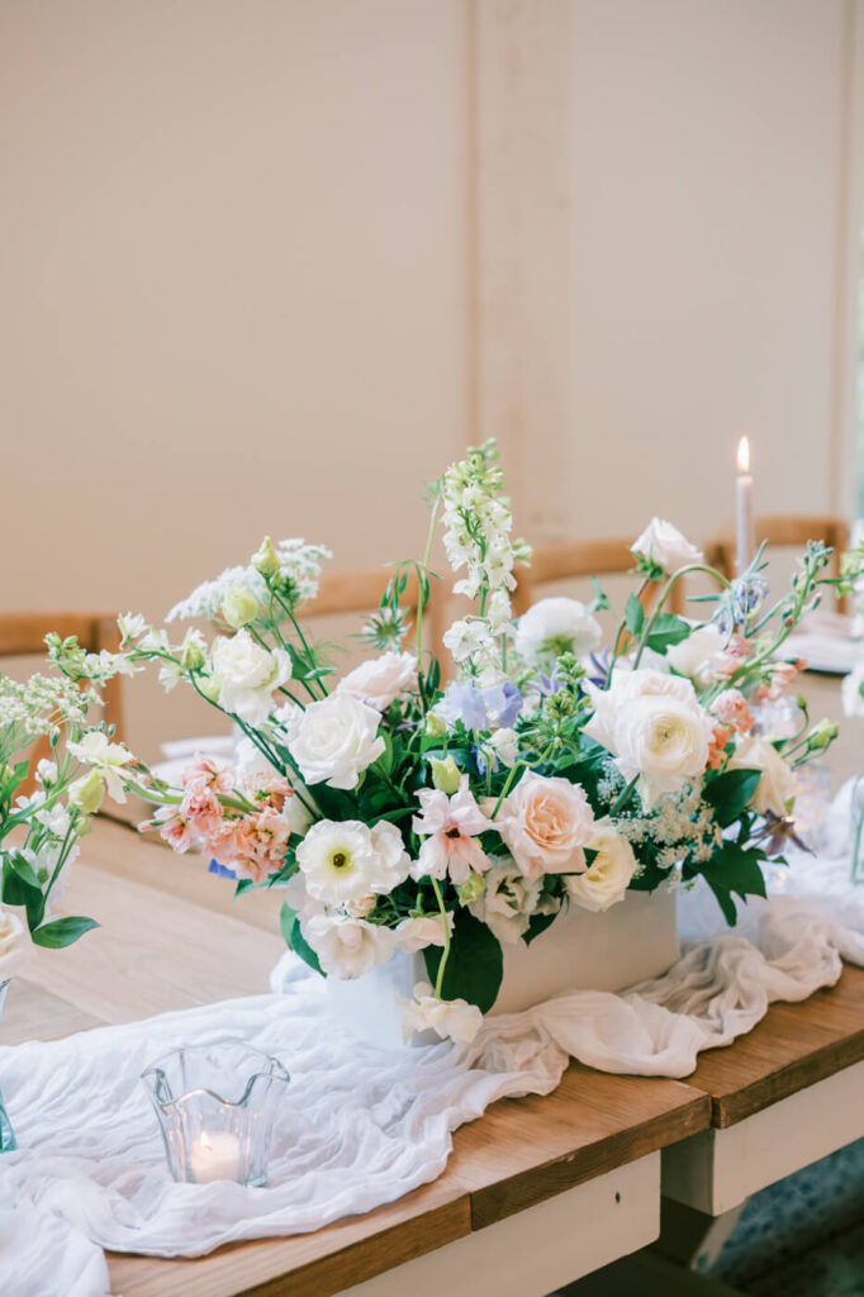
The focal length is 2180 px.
Input: Would a 0.8 feet slot accommodate the floral centerpiece at (x=480, y=749) widthwise?
Output: No.
Input: Would a 0.2 feet slot accommodate the white lisianthus at (x=651, y=730) widthwise?
Output: No.
Input: Would a 0.44 feet slot accommodate the glass votive holder at (x=217, y=1111) widthwise?
Output: Yes.
